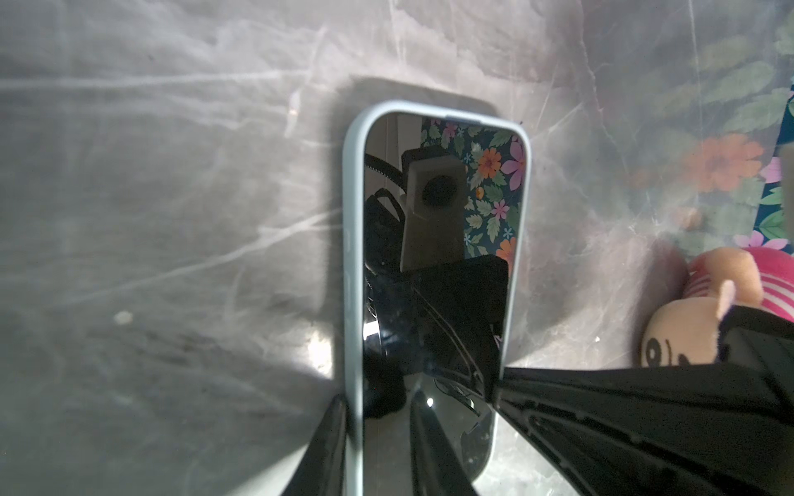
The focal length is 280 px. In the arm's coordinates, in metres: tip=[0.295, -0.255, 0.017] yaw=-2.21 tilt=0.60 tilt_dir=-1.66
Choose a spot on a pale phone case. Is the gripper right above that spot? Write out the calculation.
Pale phone case: pixel (353, 258)
Spot straight below the gripper: (365, 393)
Error right in the image ≈ -0.008 m
Error up in the image ≈ 0.049 m
Image right, in the arm's axes = (cos(yaw), sin(yaw)) = (cos(-2.21), sin(-2.21)) = (-0.597, -0.803)
Image up, in the arm's axes = (-sin(yaw), cos(yaw)) = (0.803, -0.597)
Move = error right × image right + error up × image up = -0.008 × (-0.597, -0.803) + 0.049 × (0.803, -0.597) = (0.044, -0.023) m
Goal = tip + move = (0.295, -0.255) + (0.044, -0.023) = (0.339, -0.278) m
Length of the move = √(0.044² + (-0.023)²) = 0.050 m
Lined up (within 0.02 m)? 0.050 ≥ 0.02, so no
